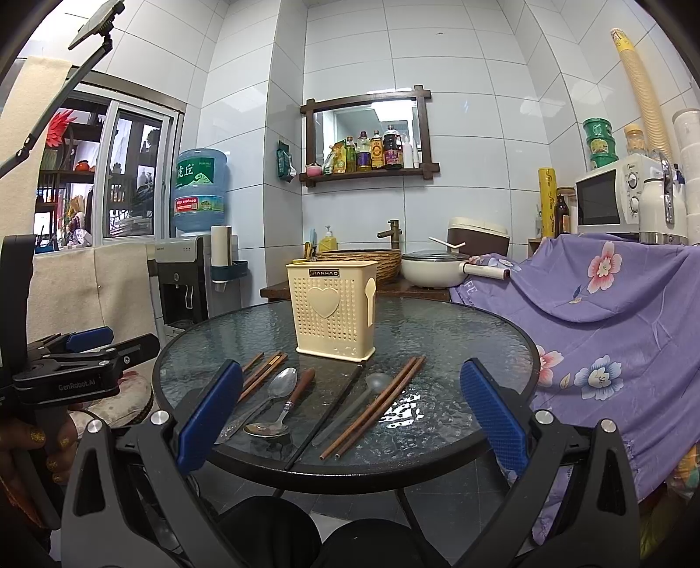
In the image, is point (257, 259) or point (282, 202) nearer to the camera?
point (257, 259)

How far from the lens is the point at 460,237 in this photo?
1.113 metres

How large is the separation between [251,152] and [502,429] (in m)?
1.373

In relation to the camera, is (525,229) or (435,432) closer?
(435,432)

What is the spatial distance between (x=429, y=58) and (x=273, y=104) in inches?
39.13

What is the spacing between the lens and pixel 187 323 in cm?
107.0

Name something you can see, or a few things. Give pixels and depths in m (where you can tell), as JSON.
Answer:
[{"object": "clear spoon", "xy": [359, 400]}, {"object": "dark slender utensil", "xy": [330, 411], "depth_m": 0.288}]

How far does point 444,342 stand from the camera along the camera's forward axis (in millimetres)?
484

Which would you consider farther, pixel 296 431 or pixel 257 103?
pixel 257 103

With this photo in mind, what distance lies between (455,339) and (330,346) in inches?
9.83

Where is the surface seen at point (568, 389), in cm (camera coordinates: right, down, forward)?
(54.0, 26.6, 46.0)

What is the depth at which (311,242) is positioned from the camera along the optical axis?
1522mm

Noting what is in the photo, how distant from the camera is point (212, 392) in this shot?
8.4 cm

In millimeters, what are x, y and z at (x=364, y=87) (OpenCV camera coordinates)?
(89, -1180, 1323)

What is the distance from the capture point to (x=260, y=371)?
0.379 meters

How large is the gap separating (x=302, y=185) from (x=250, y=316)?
3.432ft

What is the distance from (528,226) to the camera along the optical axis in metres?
1.209

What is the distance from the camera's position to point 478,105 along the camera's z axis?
3.819 ft
